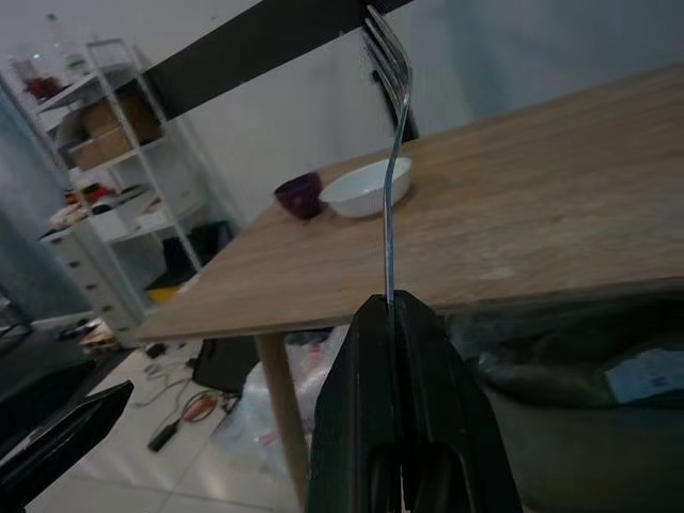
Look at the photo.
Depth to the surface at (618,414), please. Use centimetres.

59.4 cm.

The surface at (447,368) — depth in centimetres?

7.3 cm.

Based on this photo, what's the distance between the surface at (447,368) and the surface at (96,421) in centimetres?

22.8 cm.

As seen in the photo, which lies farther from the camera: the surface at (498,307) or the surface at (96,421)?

The surface at (498,307).

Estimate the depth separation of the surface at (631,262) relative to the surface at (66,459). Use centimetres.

11.0 cm.

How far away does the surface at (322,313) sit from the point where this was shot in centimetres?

45.4 cm.

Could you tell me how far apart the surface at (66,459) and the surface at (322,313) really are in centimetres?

26.6 cm.

